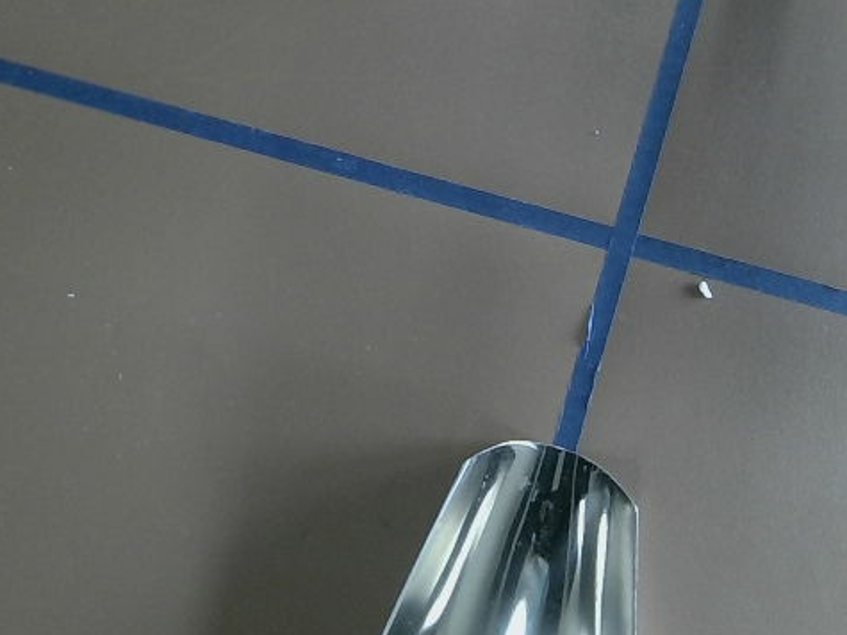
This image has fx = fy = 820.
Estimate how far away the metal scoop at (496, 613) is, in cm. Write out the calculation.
Actual size ~ 9.2 cm
Edge pixels: (395, 611), (633, 616)
Apparent size = sqrt((633 - 395)**2 + (616 - 611)**2) = 238 px
Distance from the camera = focal length * actual size / apparent size = 820 * 9.2 / 238 = 31.7 cm
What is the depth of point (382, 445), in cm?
33.9
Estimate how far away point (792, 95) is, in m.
0.344
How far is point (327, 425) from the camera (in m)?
0.340
